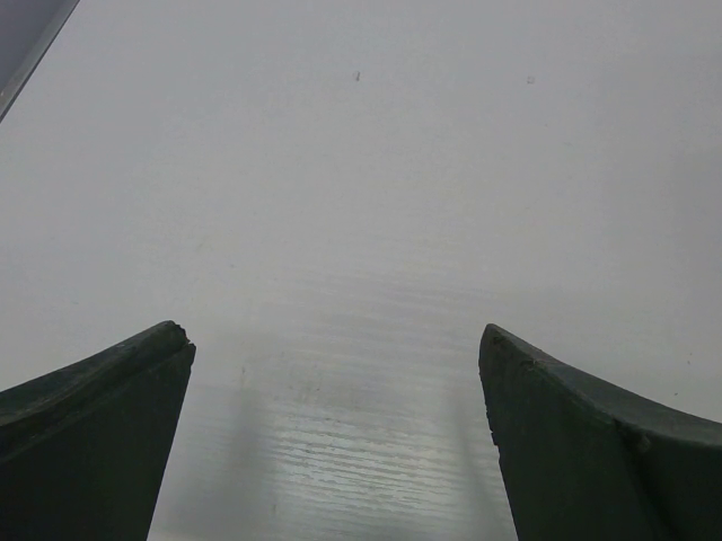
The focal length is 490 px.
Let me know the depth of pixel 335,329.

19.8 cm.

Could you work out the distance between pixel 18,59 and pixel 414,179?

29.2 cm.

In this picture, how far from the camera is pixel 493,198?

22.5 cm.

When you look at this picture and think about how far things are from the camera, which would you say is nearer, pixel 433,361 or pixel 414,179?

Pixel 433,361.

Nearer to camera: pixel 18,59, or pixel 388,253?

Pixel 388,253.

